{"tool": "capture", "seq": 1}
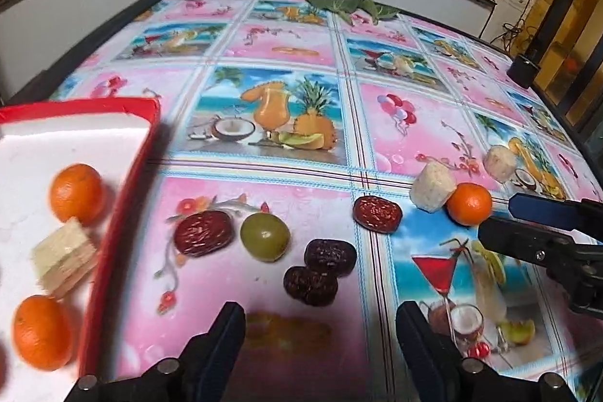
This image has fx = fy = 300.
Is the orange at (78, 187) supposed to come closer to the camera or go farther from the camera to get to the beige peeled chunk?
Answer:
farther
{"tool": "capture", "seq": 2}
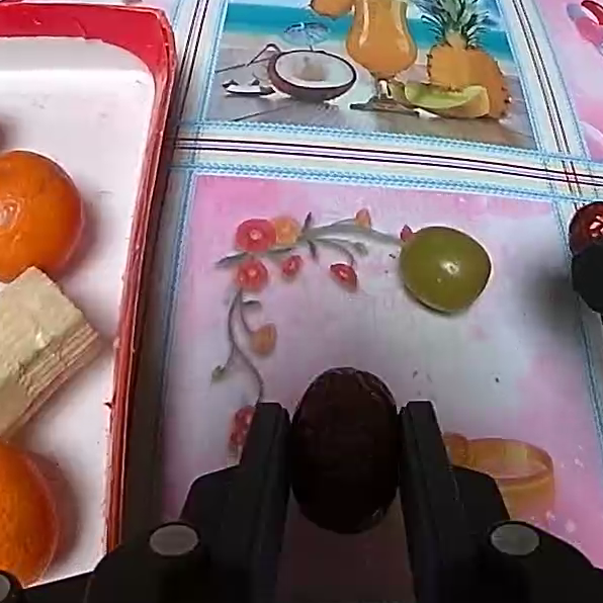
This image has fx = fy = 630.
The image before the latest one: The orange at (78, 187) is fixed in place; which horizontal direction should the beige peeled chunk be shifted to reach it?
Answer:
left
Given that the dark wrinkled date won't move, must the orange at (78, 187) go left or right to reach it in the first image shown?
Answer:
right
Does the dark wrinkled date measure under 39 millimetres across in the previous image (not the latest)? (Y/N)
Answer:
Y
